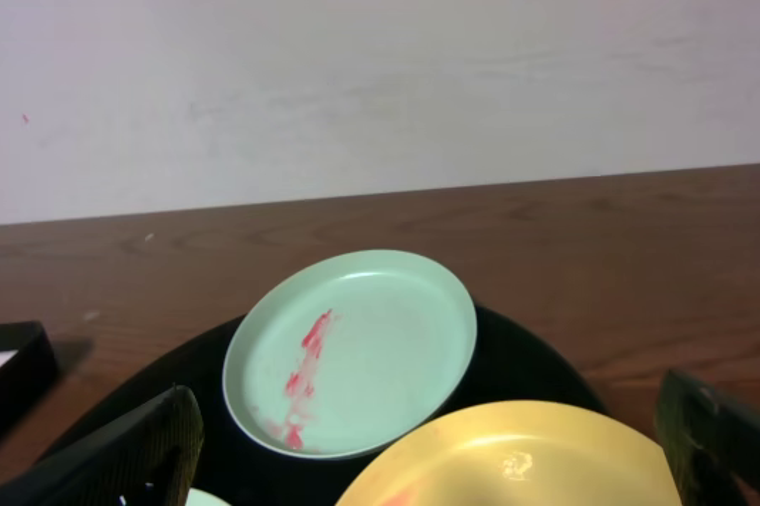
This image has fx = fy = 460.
left shift needed to align gripper with the yellow plate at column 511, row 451? Write 1 for yes and 0 for no.
=> 0
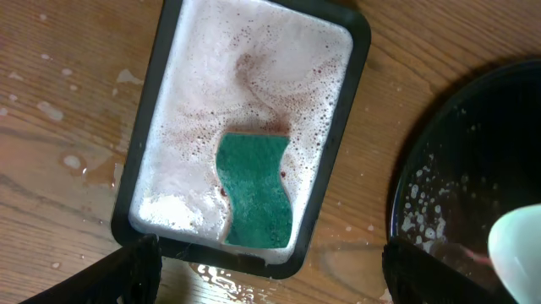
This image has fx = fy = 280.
left shift needed to align gripper with the green sponge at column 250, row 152? Write 1 for yes and 0 for no.
=> 1
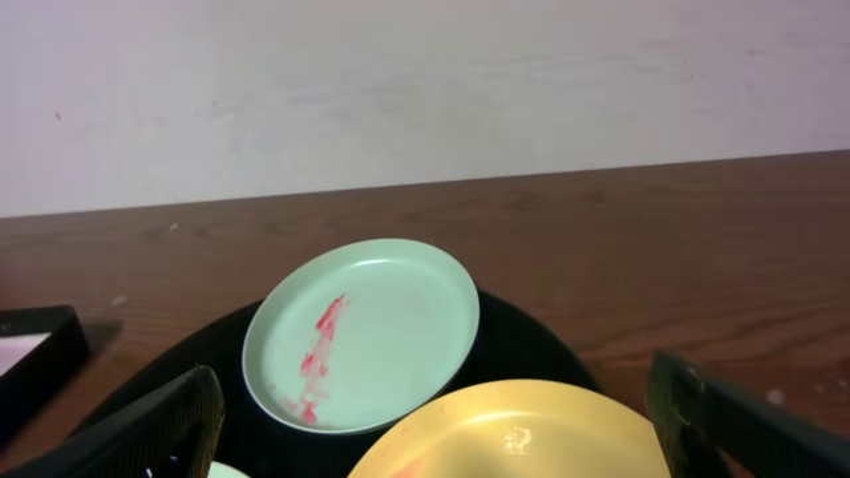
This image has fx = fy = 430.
left shift needed to align gripper with the yellow plate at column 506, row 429? Write 1 for yes and 0 for no.
=> 0
